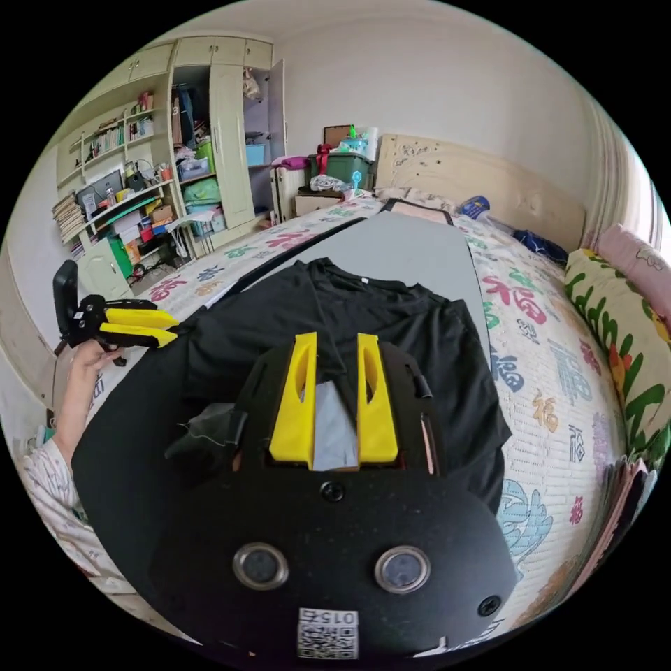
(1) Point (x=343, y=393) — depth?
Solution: 26.0cm
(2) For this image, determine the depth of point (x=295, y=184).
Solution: 195.6cm
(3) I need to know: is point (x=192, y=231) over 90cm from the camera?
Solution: Yes
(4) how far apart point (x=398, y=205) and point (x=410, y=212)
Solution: 19.5cm
